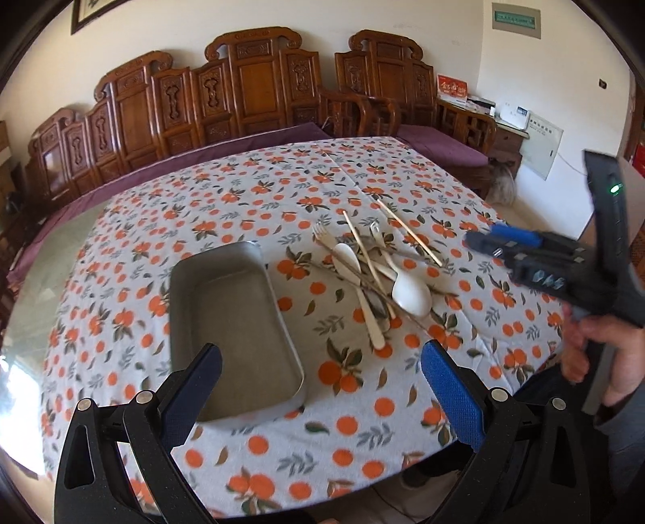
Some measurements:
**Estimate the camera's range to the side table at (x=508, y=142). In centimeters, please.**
112.8 centimeters

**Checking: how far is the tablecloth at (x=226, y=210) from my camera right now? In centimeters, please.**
45.3 centimeters

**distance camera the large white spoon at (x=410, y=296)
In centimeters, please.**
28.8 centimeters

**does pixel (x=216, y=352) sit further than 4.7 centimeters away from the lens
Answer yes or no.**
yes

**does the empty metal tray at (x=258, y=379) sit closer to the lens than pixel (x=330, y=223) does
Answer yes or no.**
yes

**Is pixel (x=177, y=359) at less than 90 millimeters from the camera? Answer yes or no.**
no

